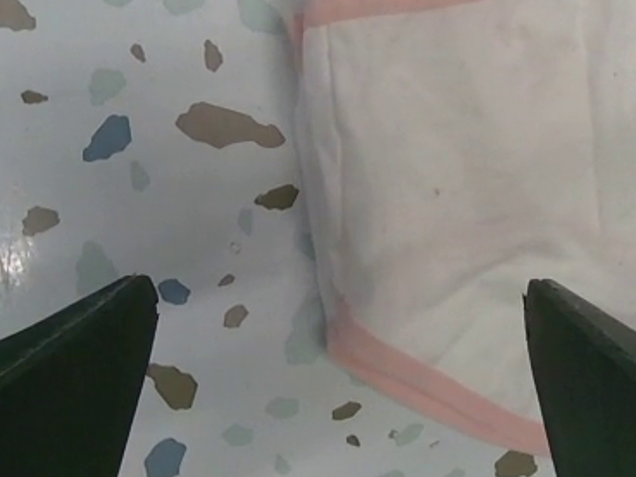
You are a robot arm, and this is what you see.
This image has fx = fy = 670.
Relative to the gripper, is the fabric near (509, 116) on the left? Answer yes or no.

No

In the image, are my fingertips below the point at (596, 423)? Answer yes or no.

No

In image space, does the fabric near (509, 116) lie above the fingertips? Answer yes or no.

Yes

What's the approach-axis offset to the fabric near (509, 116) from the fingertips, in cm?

8.7

